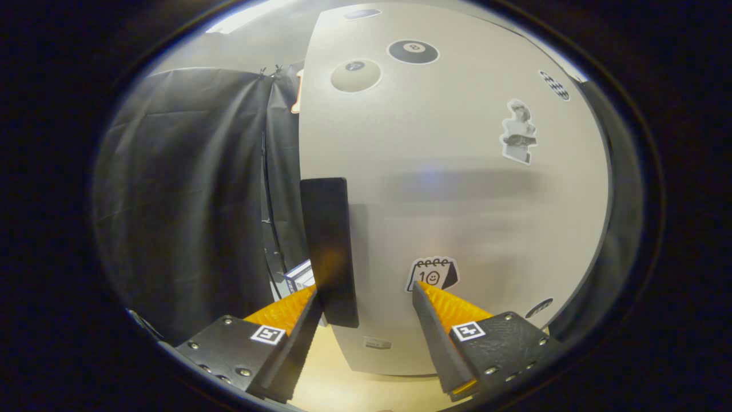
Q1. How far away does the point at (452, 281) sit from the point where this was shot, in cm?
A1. 12.3 cm

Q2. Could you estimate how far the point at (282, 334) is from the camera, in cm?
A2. 6.4 cm

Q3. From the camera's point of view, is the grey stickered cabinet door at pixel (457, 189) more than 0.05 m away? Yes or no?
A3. Yes

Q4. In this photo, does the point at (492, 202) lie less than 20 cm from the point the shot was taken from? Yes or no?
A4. Yes

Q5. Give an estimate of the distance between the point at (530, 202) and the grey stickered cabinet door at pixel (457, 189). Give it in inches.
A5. 2.4 in

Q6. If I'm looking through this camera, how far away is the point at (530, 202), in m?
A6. 0.098 m

